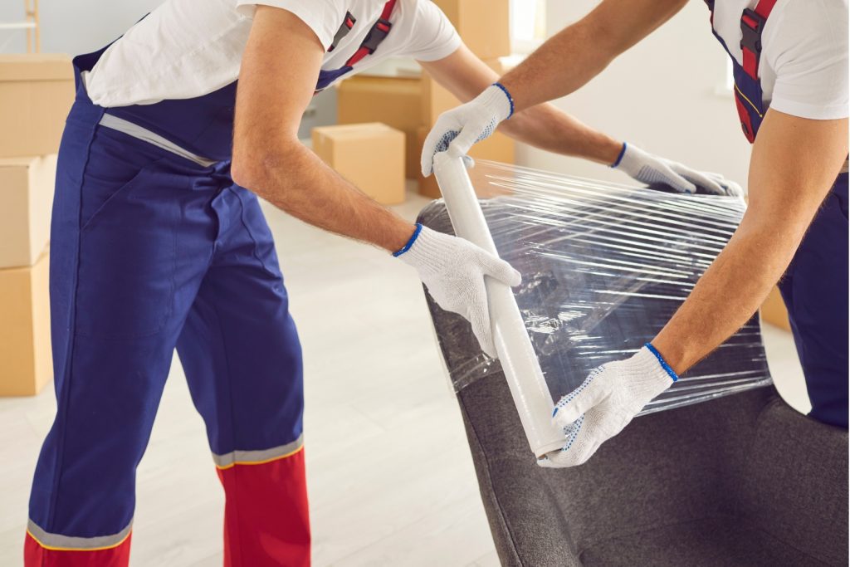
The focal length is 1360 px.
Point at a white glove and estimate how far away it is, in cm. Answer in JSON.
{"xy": [607, 404], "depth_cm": 193.9}
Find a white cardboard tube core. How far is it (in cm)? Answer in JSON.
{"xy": [502, 313], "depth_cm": 199.5}
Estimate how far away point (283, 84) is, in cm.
192.0
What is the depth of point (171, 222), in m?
2.200
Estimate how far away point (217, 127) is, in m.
2.217
